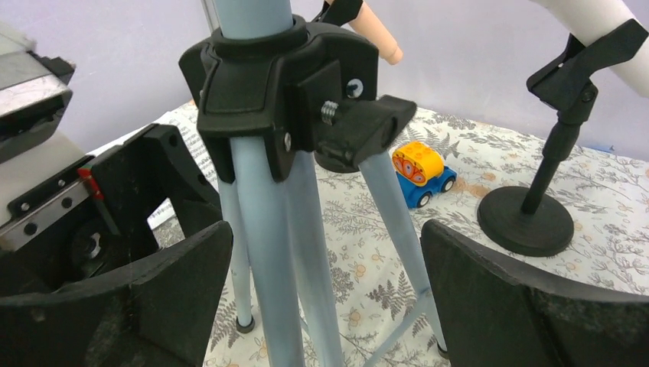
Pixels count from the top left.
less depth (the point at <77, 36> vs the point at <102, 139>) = The point at <77, 36>
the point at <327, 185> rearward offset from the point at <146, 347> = 16.8 inches
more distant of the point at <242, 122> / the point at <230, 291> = The point at <230, 291>
